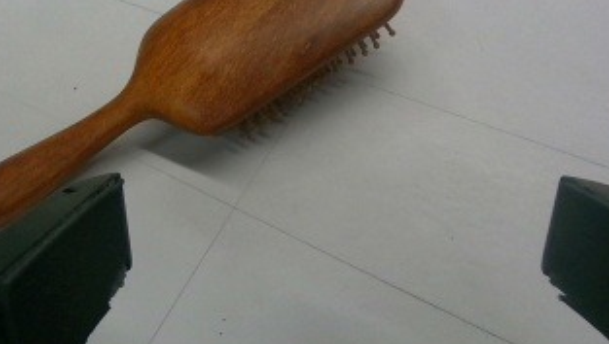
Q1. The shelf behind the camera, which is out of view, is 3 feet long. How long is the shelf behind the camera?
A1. The shelf is 3 feet long.

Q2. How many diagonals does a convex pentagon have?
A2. A convex pentagon has five diagonals.

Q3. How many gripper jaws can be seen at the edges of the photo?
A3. There are two gripper jaws.

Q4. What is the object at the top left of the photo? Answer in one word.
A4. Hairbrush

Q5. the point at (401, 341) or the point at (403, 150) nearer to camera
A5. point at (401, 341)

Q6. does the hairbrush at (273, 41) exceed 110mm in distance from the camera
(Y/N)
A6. Y

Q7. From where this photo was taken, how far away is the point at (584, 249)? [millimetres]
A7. 83

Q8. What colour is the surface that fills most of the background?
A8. The surface is white or light grey.

